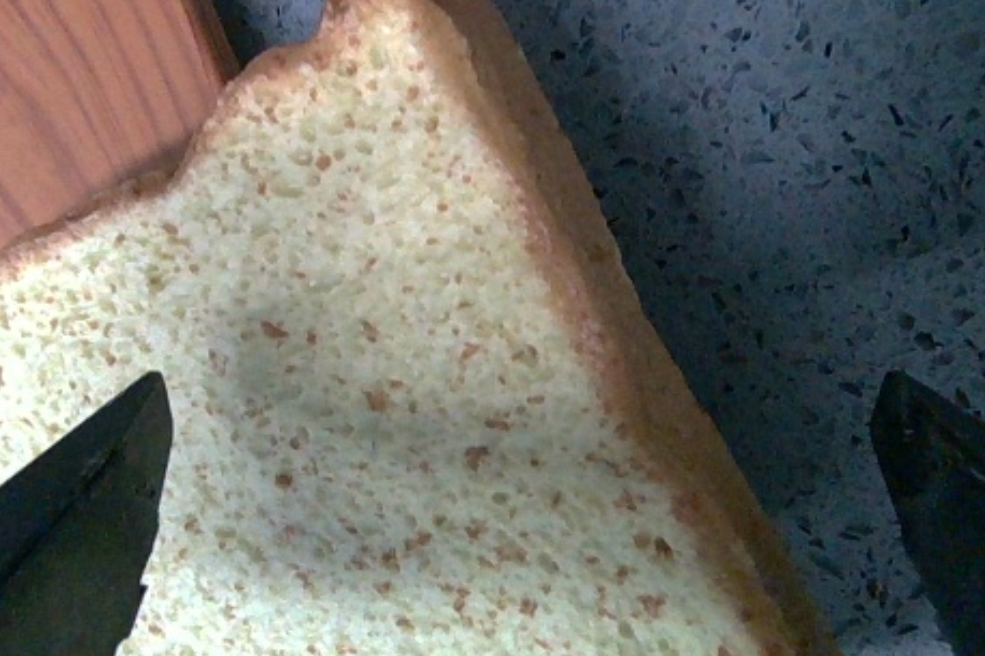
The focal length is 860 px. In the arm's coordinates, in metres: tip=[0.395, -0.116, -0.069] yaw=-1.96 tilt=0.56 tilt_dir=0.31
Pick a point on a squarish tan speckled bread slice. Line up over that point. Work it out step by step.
Squarish tan speckled bread slice: pixel (454, 487)
Where the gripper would land: (500, 393)
Gap right in the image ≈ -0.002 m
Gap up in the image ≈ -0.007 m
Image right, in the arm's axes = (cos(yaw), sin(yaw)) = (cos(-1.96), sin(-1.96)) = (-0.379, -0.925)
Image up, in the arm's axes = (-sin(yaw), cos(yaw)) = (0.925, -0.379)
Move = gap right × image right + gap up × image up = -0.002 × (-0.379, -0.925) + (-0.007) × (0.925, -0.379) = (-0.006, 0.005) m
Target = tip + move = (0.395, -0.116) + (-0.006, 0.005) = (0.389, -0.111) m
Length of the move = √((-0.006)² + 0.005²) = 0.008 m
Lined up to begin with (within 0.02 m)? 0.008 < 0.02, so yes
